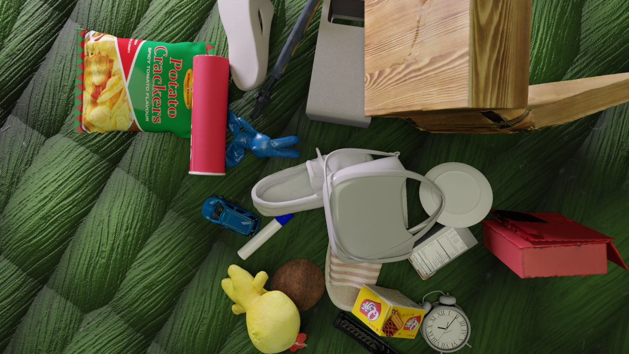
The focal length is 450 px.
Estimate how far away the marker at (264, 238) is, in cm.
90.2
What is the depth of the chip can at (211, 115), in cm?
86.1
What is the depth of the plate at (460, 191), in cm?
85.3
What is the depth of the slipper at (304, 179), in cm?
86.4
